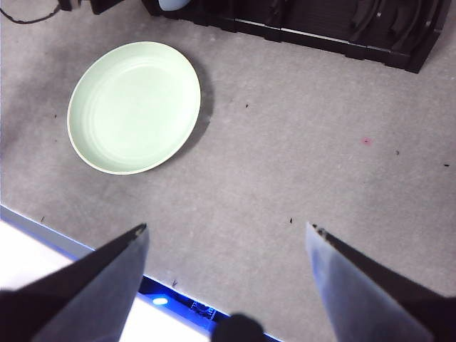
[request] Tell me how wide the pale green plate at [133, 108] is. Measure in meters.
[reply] 0.200m
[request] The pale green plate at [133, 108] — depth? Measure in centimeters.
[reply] 47.2cm
